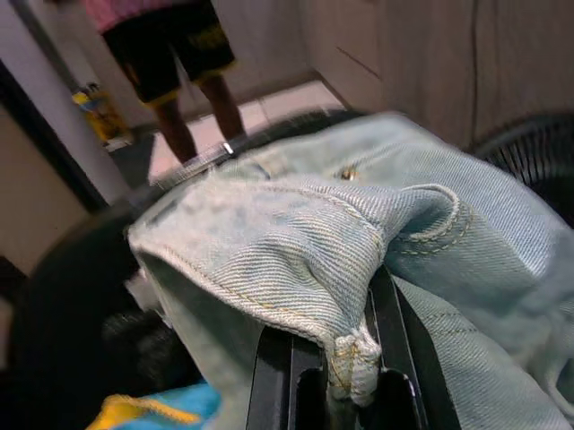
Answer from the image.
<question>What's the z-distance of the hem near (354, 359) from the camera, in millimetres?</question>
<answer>About 69 mm</answer>
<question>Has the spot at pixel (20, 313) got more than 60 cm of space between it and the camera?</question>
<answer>Nope</answer>
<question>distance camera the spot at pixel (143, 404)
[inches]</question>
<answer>About 9.1 in</answer>
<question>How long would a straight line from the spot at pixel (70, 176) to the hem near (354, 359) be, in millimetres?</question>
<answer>About 1038 mm</answer>
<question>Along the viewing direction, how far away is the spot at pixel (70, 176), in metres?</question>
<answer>About 0.921 m</answer>
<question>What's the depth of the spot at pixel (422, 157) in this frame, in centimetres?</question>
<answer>About 14.6 cm</answer>
